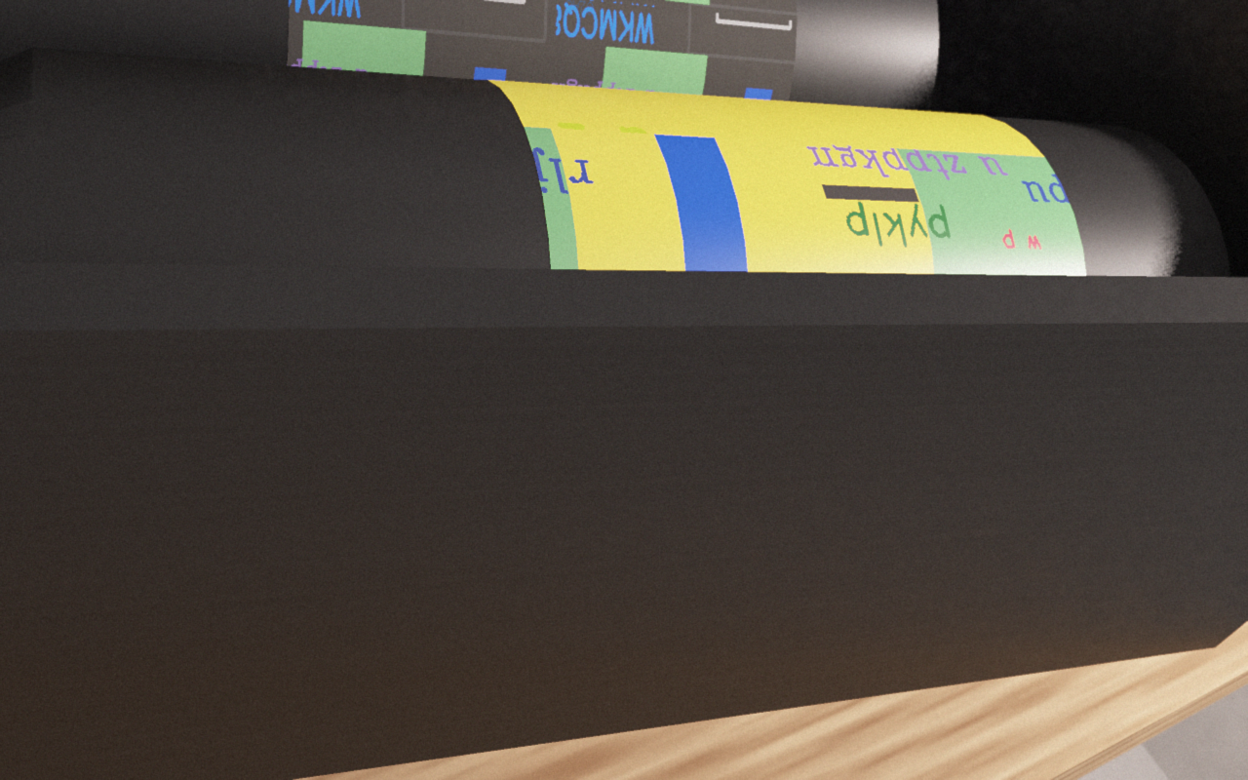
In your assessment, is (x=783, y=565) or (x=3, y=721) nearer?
(x=3, y=721)

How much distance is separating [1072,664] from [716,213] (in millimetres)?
148

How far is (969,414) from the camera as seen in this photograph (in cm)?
20.4

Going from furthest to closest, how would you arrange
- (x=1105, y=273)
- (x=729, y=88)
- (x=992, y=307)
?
(x=729, y=88) → (x=1105, y=273) → (x=992, y=307)

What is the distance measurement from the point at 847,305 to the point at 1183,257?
0.439 ft

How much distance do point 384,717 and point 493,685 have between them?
1.9 cm

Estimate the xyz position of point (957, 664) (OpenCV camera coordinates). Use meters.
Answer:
(0.072, 0.059, 0.287)

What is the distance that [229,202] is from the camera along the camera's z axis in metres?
0.202

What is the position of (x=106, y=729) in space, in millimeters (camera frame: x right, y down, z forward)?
(-80, 52, 205)

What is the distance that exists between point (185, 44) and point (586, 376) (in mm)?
133

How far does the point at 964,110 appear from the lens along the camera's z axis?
0.397m

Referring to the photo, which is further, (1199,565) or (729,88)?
(729,88)

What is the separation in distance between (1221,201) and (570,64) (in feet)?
0.512

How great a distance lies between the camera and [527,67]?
0.927 feet

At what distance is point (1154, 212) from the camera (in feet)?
0.919

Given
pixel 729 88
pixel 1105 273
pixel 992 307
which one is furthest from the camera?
pixel 729 88

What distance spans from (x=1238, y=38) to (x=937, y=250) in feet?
0.368

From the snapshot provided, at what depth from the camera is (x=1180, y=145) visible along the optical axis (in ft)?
1.060

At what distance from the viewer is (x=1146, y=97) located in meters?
0.333

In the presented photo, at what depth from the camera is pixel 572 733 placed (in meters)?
0.257

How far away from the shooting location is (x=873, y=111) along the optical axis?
278mm

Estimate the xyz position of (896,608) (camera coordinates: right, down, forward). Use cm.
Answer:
(5.2, 4.2, 25.5)

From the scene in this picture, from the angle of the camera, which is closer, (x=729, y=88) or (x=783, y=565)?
(x=783, y=565)
